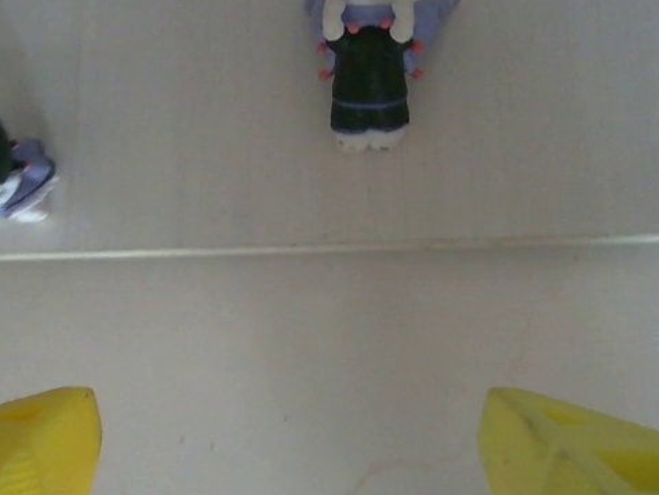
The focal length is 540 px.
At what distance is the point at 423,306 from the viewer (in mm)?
229

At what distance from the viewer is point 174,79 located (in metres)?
0.180

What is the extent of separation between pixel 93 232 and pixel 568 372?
0.187 metres

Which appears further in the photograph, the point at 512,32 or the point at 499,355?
the point at 499,355

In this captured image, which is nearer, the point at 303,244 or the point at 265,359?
the point at 303,244

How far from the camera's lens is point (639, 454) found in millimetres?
75

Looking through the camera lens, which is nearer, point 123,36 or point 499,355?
point 123,36

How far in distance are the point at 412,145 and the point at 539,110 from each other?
39mm

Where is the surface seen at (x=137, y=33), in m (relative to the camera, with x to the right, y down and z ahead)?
(-0.068, -0.076, 0.183)

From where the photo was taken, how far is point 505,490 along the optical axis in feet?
0.293

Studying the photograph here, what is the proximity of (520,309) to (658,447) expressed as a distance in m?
0.154

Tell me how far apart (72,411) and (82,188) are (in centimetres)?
11.5

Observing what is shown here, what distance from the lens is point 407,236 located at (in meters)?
0.168

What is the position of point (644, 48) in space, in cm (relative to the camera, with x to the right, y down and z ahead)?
(9.5, -6.0, 16.9)

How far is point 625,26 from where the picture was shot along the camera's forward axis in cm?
17.0

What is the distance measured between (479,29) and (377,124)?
0.164 ft

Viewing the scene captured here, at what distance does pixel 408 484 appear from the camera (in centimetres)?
22.2

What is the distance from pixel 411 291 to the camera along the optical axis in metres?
0.230

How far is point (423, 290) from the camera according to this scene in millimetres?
230

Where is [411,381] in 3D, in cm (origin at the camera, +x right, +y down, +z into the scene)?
(3.3, 5.4, 22.6)

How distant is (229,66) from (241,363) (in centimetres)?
12.3
